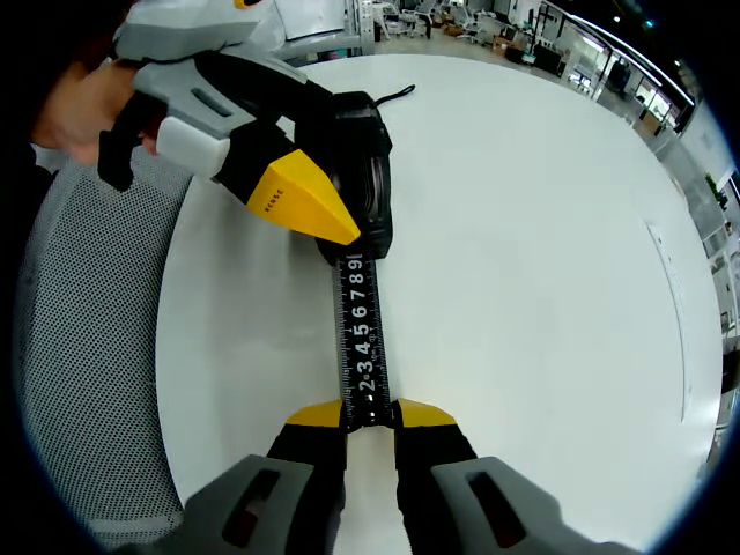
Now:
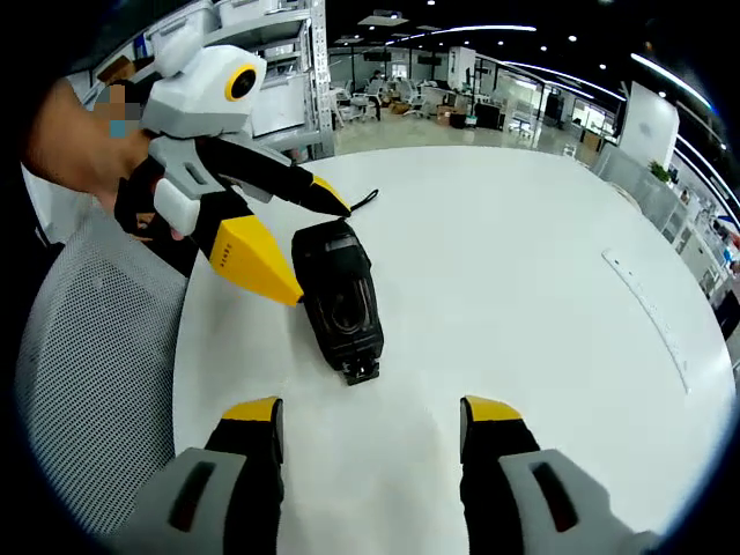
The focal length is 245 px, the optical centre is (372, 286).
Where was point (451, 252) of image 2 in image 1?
[489, 161]
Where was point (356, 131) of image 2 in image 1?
[403, 45]
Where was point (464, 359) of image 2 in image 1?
[485, 279]
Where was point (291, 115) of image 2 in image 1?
[330, 19]
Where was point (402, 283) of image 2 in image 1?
[428, 180]
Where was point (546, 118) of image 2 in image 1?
[608, 82]
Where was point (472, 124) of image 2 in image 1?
[529, 62]
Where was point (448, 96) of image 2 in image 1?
[506, 30]
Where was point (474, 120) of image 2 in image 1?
[532, 59]
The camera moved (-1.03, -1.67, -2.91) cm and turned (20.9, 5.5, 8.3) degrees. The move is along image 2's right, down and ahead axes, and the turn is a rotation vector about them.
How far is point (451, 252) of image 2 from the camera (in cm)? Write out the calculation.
Match in image 1: (489, 161)
Lens distortion: too large to triangulate
Depth ≈ 25.9 cm
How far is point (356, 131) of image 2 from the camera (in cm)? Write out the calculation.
Match in image 1: (403, 45)
Lens distortion: too large to triangulate
Depth ≈ 340.6 cm
